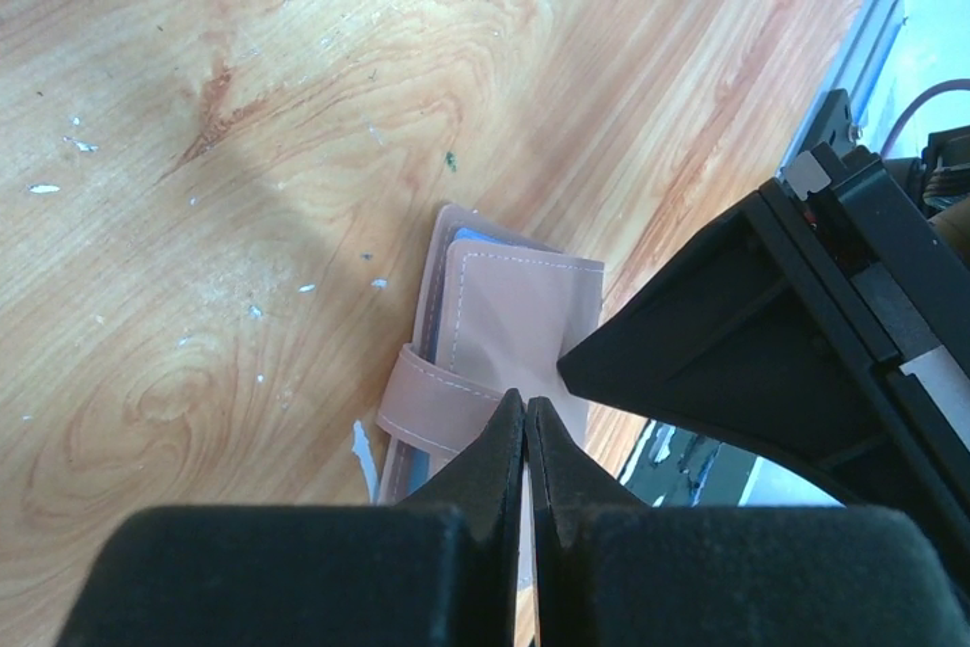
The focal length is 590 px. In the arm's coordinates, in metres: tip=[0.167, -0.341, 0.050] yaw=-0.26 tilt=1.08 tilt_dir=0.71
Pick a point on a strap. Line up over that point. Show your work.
Strap: pixel (436, 407)
Spot straight below the gripper: (483, 395)
Offset right in the image ~ -0.013 m
Offset up in the image ~ -0.002 m
Image right, in the arm's axes = (cos(yaw), sin(yaw)) = (cos(-0.26), sin(-0.26)) = (0.966, -0.257)
Image up, in the arm's axes = (-sin(yaw), cos(yaw)) = (0.257, 0.966)
Move = offset right * image right + offset up * image up = -0.013 * (0.966, -0.257) + (-0.002) * (0.257, 0.966) = (-0.013, 0.001) m
New position = tip + move = (0.167, -0.341) + (-0.013, 0.001) = (0.154, -0.340) m
Length of the move = sqrt((-0.013)**2 + 0.001**2) = 0.013 m
Lined up before the move (within 0.02 m)? 0.013 < 0.02, so yes
